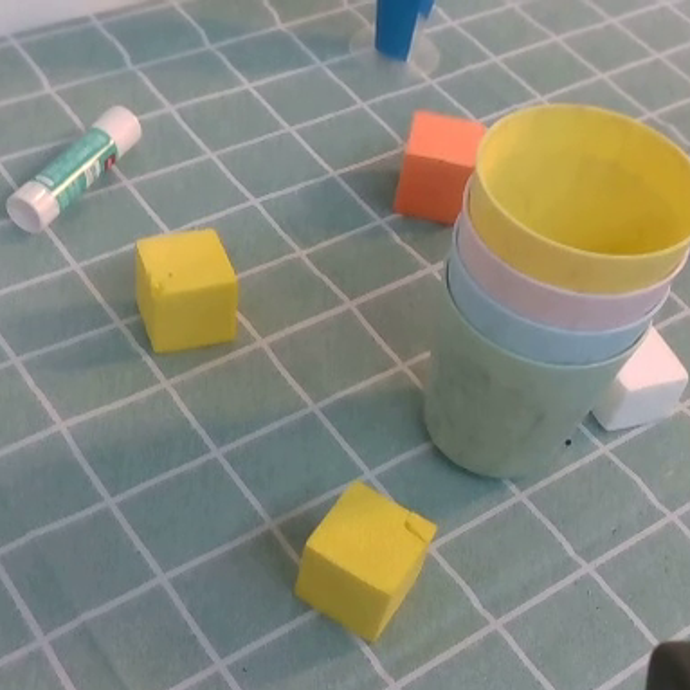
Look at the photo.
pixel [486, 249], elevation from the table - 4.7 inches
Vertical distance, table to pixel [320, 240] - 0.0 inches
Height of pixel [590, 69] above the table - 0.0 inches
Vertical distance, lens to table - 13.8 inches
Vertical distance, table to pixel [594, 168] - 4.8 inches
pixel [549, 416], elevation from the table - 2.2 inches
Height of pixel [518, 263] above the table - 4.9 inches
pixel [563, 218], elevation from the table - 4.0 inches
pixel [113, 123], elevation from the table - 0.7 inches
